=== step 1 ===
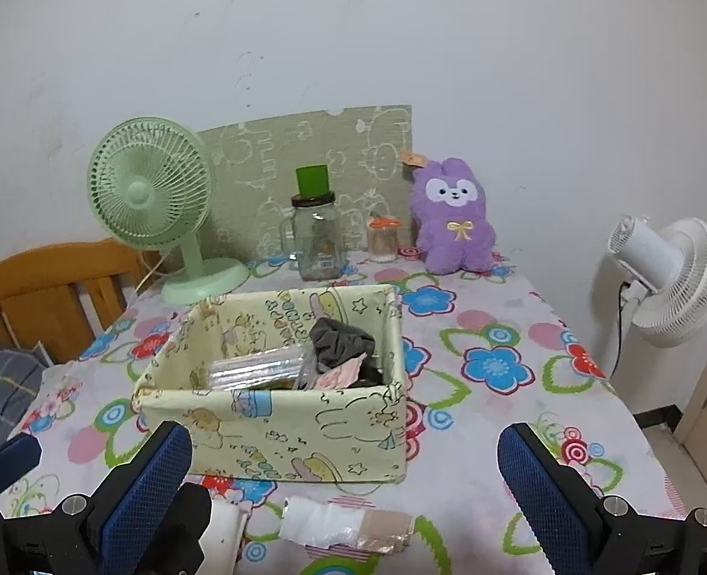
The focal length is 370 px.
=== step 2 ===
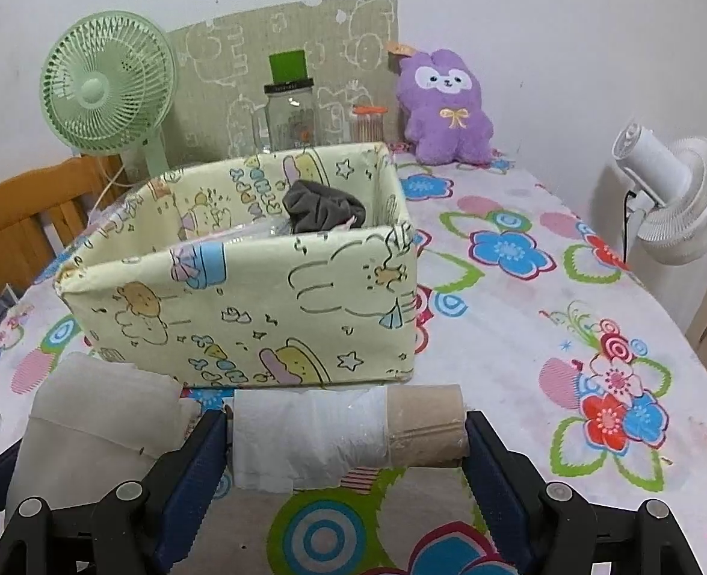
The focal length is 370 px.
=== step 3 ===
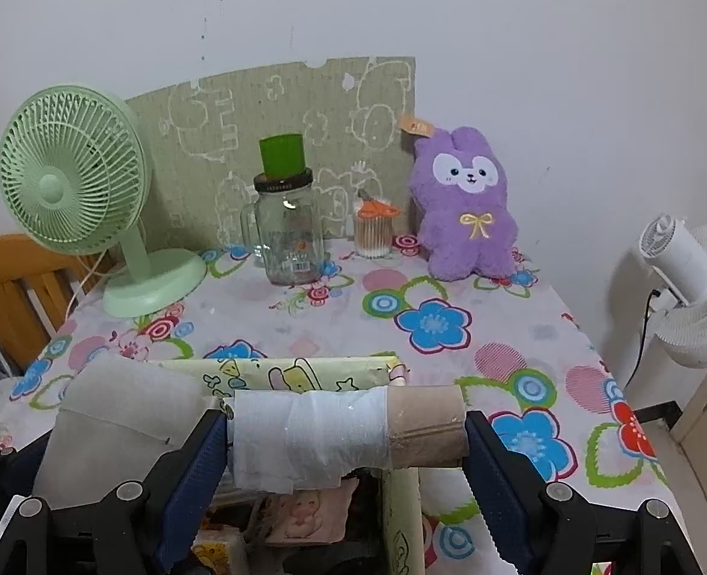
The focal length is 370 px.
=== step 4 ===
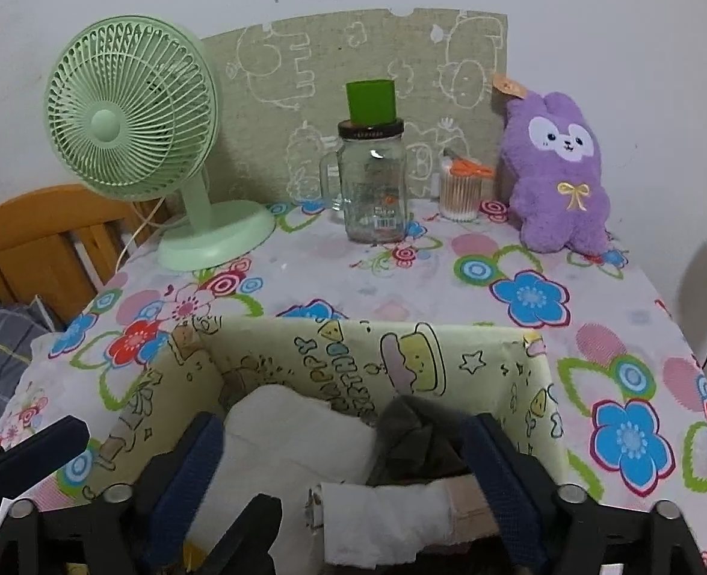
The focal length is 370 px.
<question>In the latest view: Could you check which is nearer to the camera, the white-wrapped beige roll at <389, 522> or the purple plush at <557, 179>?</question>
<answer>Pretty sure it's the white-wrapped beige roll.</answer>
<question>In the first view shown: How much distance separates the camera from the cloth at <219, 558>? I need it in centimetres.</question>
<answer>Roughly 18.4 centimeters from the viewpoint.</answer>
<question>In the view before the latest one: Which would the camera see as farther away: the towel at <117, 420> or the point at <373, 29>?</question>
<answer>Farther: the point at <373, 29></answer>
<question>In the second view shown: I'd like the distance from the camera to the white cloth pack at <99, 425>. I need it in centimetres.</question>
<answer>It's 10.4 centimeters away.</answer>
